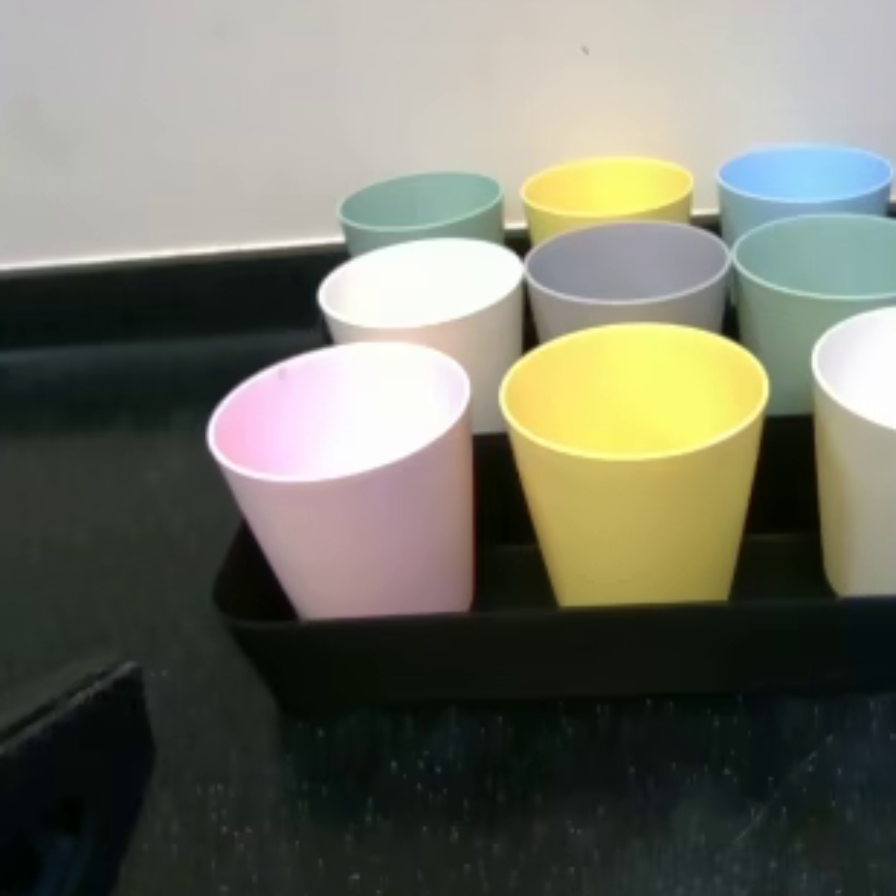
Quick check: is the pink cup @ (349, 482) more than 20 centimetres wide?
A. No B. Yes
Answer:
A. No
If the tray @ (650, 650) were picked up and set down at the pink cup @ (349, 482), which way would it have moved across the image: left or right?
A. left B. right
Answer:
A. left
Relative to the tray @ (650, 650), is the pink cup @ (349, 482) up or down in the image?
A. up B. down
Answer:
A. up
